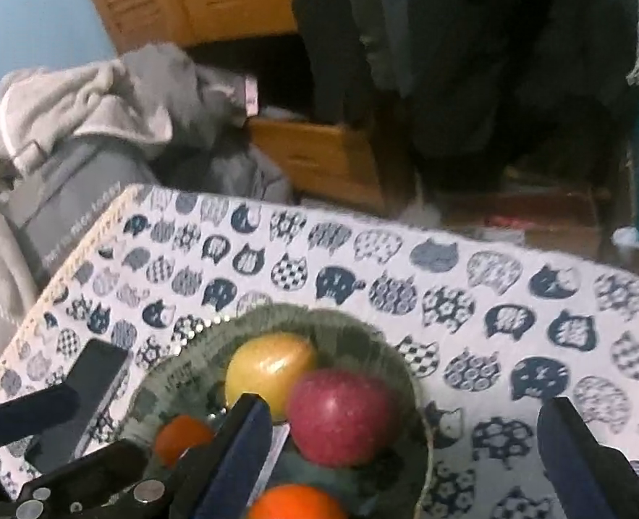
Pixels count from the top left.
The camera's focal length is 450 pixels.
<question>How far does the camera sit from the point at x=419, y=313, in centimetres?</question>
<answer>34.1 cm</answer>
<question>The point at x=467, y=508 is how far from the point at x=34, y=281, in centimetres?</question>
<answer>58.2 cm</answer>
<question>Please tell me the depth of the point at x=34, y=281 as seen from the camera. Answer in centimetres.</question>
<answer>52.6 cm</answer>
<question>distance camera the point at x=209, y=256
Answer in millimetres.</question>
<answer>469 mm</answer>
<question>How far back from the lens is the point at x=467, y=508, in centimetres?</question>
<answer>22.3 cm</answer>
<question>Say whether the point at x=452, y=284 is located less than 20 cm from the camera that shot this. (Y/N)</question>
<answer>N</answer>
